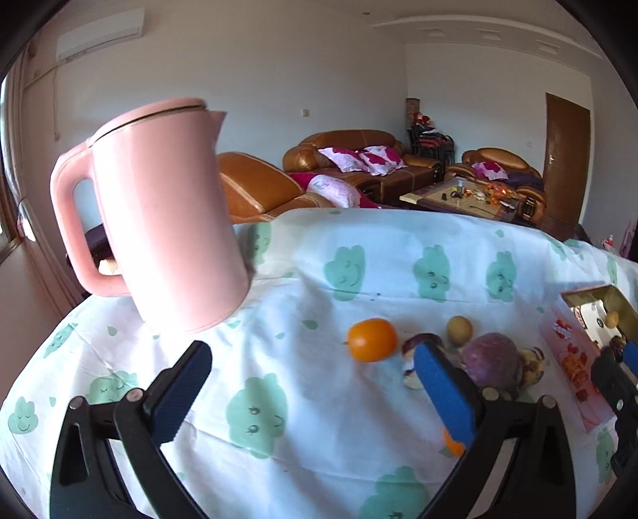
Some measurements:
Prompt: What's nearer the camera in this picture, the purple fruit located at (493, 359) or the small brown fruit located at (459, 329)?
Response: the purple fruit

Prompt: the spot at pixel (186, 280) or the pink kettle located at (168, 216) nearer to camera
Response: the pink kettle located at (168, 216)

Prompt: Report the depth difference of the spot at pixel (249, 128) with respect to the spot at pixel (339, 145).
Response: -457mm

